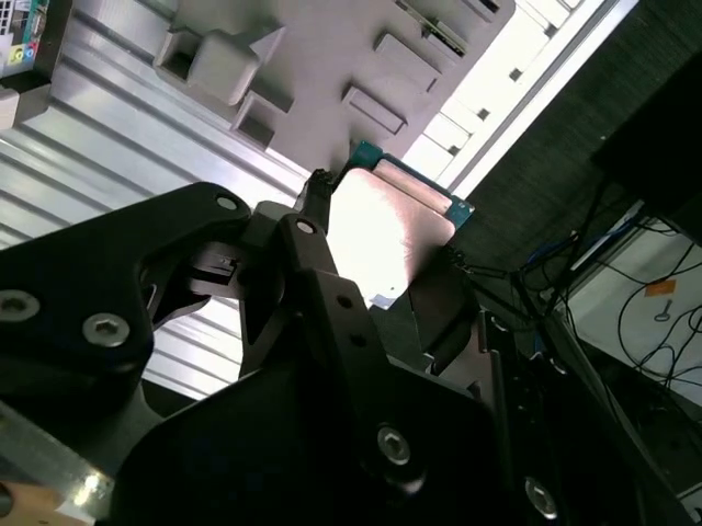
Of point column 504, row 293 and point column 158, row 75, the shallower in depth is point column 158, row 75.
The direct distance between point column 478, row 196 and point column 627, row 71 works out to 48.7 centimetres.
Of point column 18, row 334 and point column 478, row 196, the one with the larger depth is point column 478, row 196.
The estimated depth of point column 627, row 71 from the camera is 111.1 centimetres.
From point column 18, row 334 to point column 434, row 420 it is 6.6 centimetres.
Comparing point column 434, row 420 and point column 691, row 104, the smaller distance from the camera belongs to point column 434, row 420.
